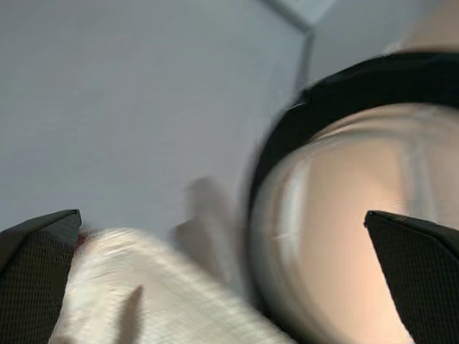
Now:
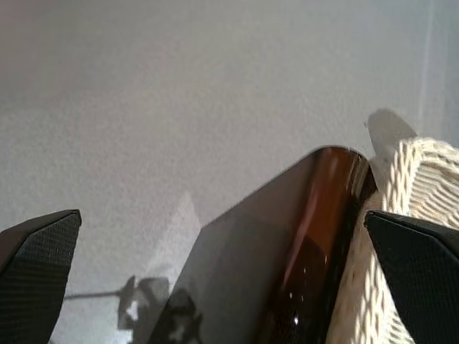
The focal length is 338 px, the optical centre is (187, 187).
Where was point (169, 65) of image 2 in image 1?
[1, 93]
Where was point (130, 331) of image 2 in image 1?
out of view
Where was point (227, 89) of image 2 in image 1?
[59, 131]
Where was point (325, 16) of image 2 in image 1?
[173, 85]
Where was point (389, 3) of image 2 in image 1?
[228, 87]
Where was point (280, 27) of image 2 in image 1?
[129, 84]
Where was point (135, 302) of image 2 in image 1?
out of view
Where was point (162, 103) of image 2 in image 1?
out of view
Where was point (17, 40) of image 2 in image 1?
out of view
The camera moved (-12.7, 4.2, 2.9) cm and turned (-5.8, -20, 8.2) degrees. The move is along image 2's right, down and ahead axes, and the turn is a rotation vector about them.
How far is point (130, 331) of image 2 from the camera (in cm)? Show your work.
In image 1: out of view, so can't triangulate
Depth by eye: about 54.8 cm
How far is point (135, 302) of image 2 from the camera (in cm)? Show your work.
In image 1: out of view, so can't triangulate
Depth by eye: about 56.7 cm
